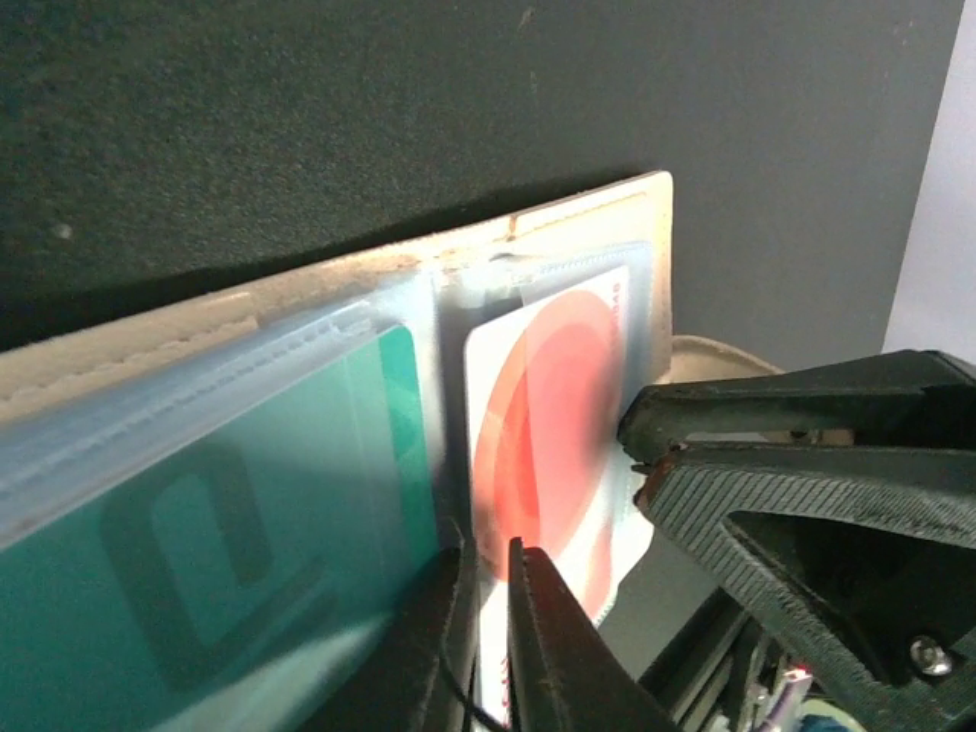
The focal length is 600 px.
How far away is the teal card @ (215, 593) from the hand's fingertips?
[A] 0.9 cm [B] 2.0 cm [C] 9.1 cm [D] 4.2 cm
D
